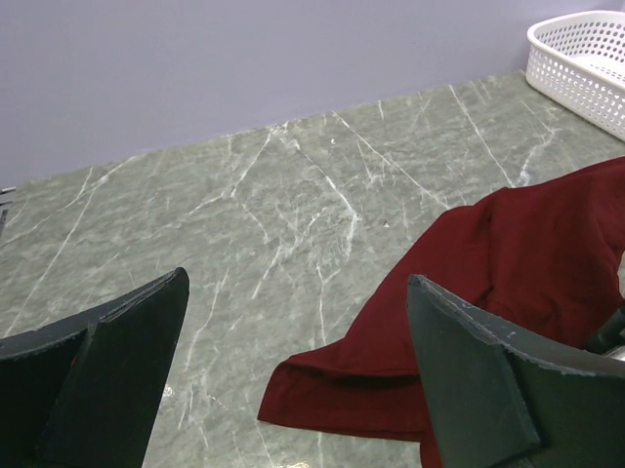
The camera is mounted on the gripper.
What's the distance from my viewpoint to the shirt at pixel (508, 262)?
I'd estimate 39.4 centimeters.
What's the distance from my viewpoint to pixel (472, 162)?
I'd estimate 58.0 centimeters.
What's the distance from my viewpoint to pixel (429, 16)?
I'd estimate 63.0 centimeters.
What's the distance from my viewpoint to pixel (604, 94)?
I'd estimate 57.8 centimeters.
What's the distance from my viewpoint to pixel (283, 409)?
I'd estimate 35.6 centimeters.
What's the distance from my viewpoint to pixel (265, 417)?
I'd estimate 35.3 centimeters.
